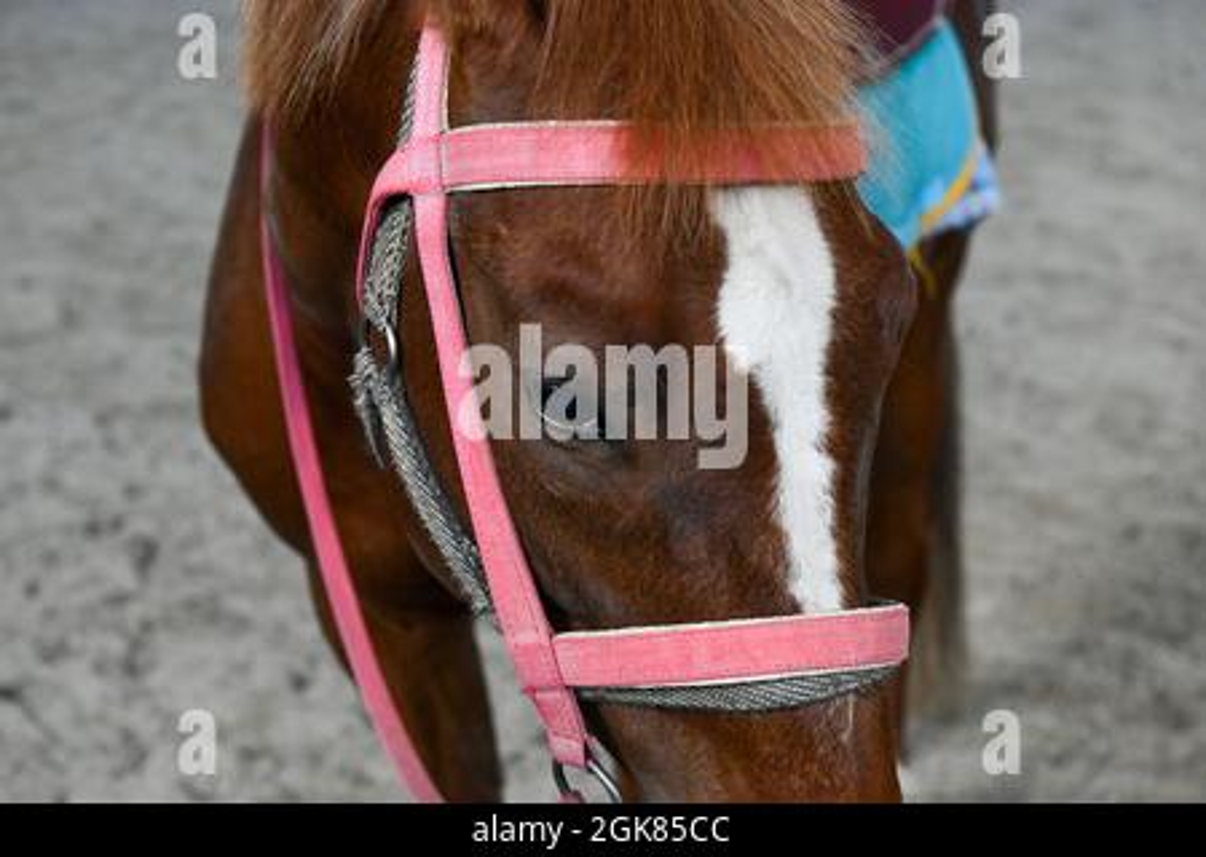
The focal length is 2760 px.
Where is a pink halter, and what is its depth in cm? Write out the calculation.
Pixel: (478, 472)
Opposite edges: (435, 28), (596, 767)
Size in pixels = √((596 - 435)² + (767 - 28)²) = 756 px
Actual size ≈ 38.0 cm
Distance = focal length × actual size / size in pixels = 2760 × 38.0 / 756 = 138.7 cm
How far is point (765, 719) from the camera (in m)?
1.36
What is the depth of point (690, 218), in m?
1.34
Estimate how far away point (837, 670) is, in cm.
134.9
